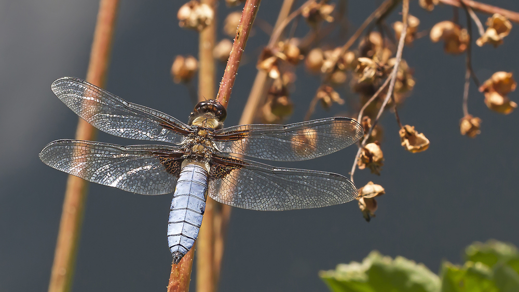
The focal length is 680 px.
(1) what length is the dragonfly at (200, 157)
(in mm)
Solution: 67 millimetres
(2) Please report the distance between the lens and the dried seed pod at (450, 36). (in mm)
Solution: 163 millimetres
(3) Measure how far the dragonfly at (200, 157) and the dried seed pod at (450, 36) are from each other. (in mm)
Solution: 67 millimetres
